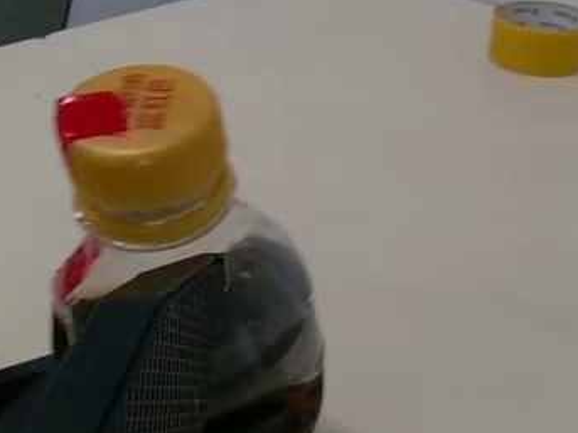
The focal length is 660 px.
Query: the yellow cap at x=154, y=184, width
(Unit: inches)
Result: I'd say 1.1 inches.
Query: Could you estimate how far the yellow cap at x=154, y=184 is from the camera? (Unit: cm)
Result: Around 11.8 centimetres.
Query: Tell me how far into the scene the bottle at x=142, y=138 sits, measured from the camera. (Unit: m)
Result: Around 0.117 metres.
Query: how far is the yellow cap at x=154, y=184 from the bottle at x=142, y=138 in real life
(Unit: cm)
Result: They're about 0.8 centimetres apart.
